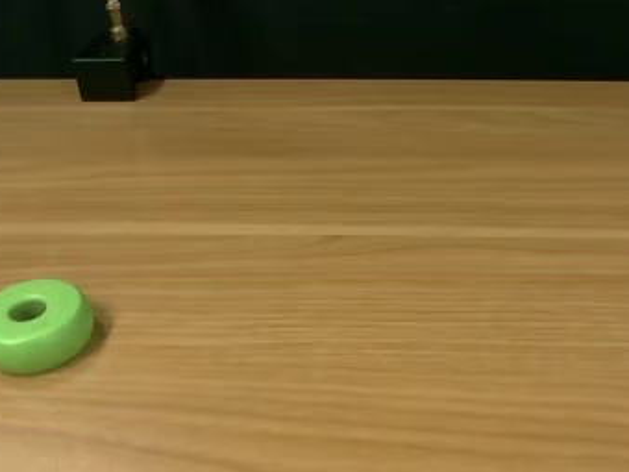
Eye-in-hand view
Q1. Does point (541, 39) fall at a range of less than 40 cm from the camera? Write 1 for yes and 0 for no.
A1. 0

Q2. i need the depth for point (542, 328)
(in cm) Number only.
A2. 33.9

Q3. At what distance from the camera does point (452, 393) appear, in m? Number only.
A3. 0.308

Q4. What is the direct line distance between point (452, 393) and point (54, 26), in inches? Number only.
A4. 23.8

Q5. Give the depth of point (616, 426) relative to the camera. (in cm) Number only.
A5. 28.7

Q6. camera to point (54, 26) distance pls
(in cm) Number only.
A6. 73.9

